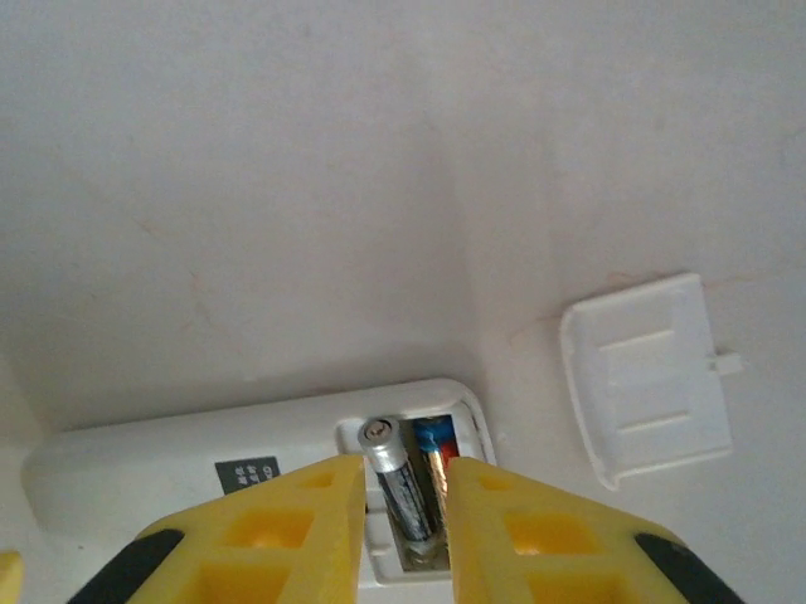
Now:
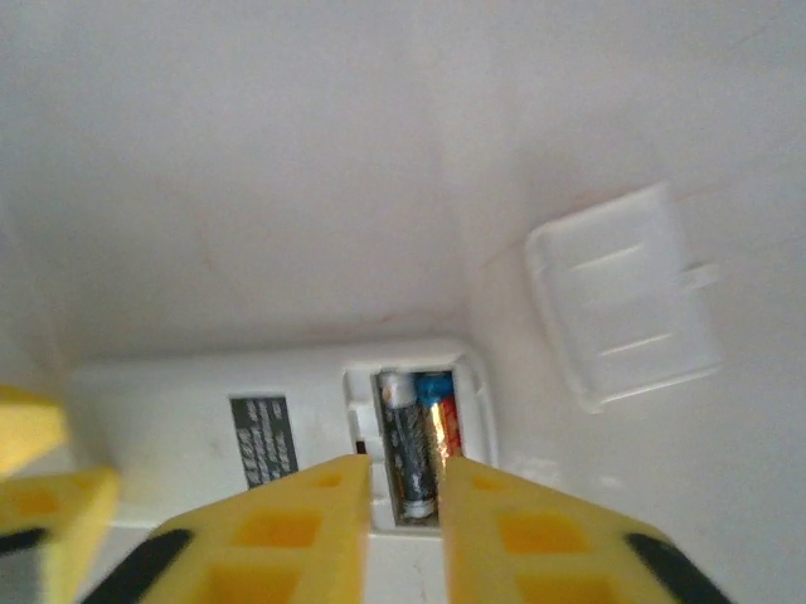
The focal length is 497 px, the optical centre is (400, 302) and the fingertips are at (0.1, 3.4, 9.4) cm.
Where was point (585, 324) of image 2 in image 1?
[610, 401]
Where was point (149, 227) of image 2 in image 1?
[131, 268]
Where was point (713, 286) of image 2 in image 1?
[737, 373]
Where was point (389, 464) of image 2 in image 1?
[391, 510]
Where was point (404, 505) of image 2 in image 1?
[408, 543]
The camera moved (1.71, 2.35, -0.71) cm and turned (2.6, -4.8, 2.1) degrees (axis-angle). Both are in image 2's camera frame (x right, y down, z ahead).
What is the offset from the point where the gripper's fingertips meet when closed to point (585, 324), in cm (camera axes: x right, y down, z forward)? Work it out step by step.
Same point in image 1: (610, 401)
Lens distortion: small
With the camera's turn undone = (610, 401) rotated by (-2.6, 4.8, -2.1) degrees = (668, 420)
Shift in y = 420 - 324 = 96 px
Pixels from centre = 420 - 302 = 118 px
Depth = (focal length * move down - pixels from centre * move ahead) / shift = (497 * 2.35 - 118 * (-0.71)) / 96 = (1167.95 - (-83.78)) / 96 = 1251.73 / 96 = 13.0 cm
Right of the camera = (x - centre x) * depth / focal length = (585 - 400) * 13.0 / 497 = 4.8 cm
Down from the camera = (y - centre y) * depth / focal length = (324 - 302) * 13.0 / 497 = 0.6 cm
From the fingertips = (right, down, depth) - fingertips = (4.8, 0.6, 13.0) - (0.1, 3.4, 9.4) = (4.7, -2.8, 3.6) cm
Would closing now pinch that exact spot? no
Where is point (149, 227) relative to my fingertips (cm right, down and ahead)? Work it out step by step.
Same point in image 1: (131, 268)
Lens distortion: small
With the camera's turn undone = (131, 268) rotated by (-2.6, 4.8, -2.1) degrees = (182, 300)
Shift in y = 300 - 227 = 73 px
Pixels from centre = 300 - 302 = -2 px
Depth = (focal length * move down - pixels from centre * move ahead) / shift = (497 * 2.35 - (-2) * (-0.71)) / 73 = (1167.95 - 1.42) / 73 = 1166.53 / 73 = 16.0 cm
Right of the camera = (x - centre x) * depth / focal length = (149 - 400) * 16.0 / 497 = -8.1 cm
Down from the camera = (y - centre y) * depth / focal length = (227 - 302) * 16.0 / 497 = -2.4 cm
From the fingertips = (right, down, depth) - fingertips = (-8.1, -2.4, 16.0) - (0.1, 3.4, 9.4) = (-8.2, -5.8, 6.6) cm
Would closing now pinch that exact spot? no
